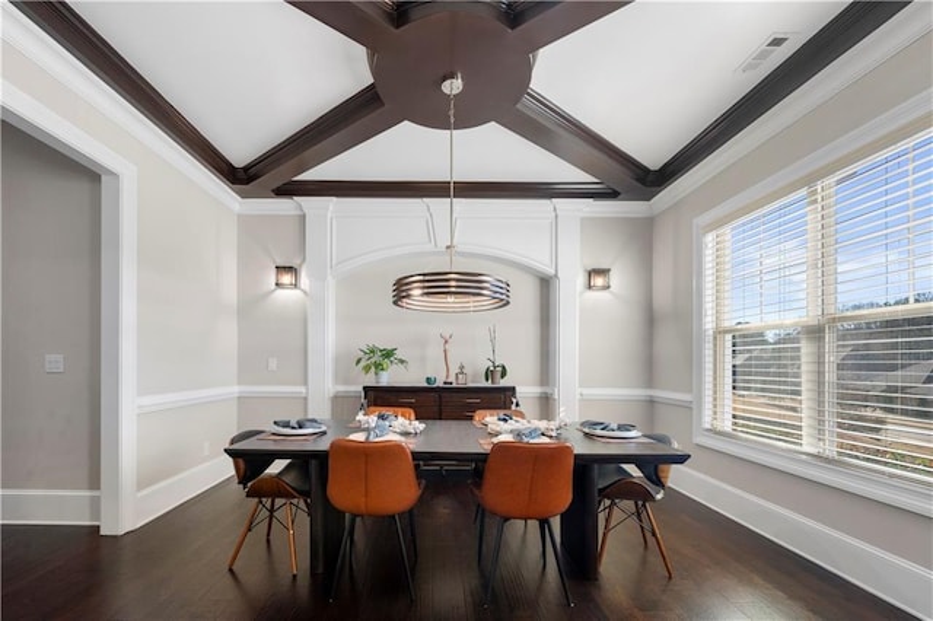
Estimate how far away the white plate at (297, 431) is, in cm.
275.2
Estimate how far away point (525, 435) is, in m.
2.470
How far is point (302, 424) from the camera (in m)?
2.862
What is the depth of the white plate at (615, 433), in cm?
272.9
